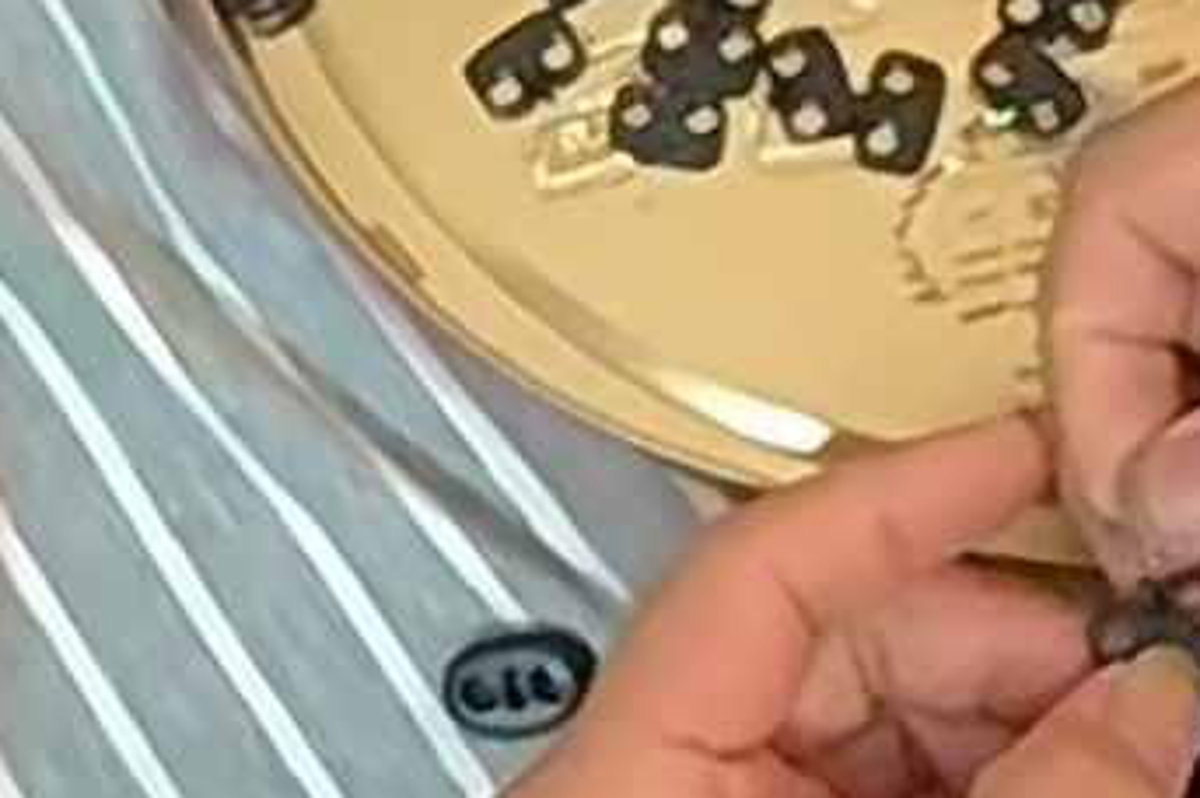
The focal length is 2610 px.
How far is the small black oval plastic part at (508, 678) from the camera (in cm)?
38.6
